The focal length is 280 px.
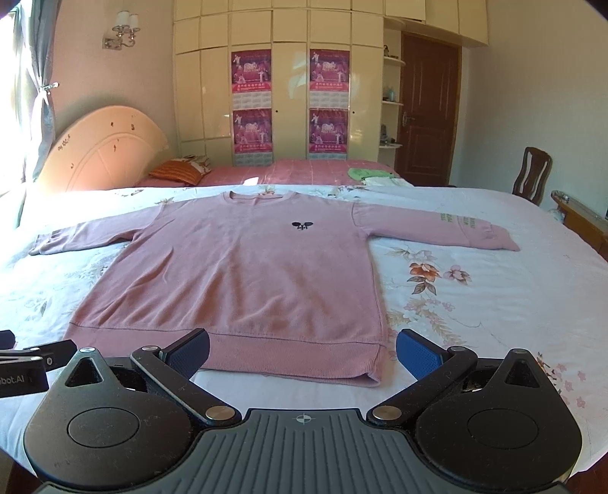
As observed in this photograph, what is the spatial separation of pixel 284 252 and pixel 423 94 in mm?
3220

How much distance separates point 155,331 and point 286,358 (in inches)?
6.04

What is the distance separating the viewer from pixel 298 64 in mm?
2100

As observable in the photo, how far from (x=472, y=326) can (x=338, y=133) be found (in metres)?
2.533

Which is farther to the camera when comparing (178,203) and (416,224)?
(178,203)

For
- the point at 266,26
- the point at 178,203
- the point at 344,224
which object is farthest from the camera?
the point at 266,26

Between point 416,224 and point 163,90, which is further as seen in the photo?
point 163,90

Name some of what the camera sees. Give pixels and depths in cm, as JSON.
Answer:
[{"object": "dark brown door", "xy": [427, 110], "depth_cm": 272.5}, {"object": "small dark logo", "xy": [302, 226], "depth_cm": 51.2}, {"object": "cream wardrobe", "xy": [281, 94], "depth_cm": 225.1}, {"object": "wooden chair", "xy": [531, 174], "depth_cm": 161.9}]

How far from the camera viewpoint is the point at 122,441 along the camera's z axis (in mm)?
41

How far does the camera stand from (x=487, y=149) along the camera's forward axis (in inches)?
99.33

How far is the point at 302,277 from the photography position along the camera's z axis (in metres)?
0.380

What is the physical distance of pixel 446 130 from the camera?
285.3cm

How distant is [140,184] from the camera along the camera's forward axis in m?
1.649

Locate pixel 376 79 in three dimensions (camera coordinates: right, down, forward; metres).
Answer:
(0.673, -1.714, 2.193)

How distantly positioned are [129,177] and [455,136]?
346.1 cm

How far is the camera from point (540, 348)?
0.805 feet

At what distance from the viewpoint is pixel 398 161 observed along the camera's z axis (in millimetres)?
3021

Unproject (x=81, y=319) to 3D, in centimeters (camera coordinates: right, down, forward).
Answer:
(-29.7, 7.5, 28.8)
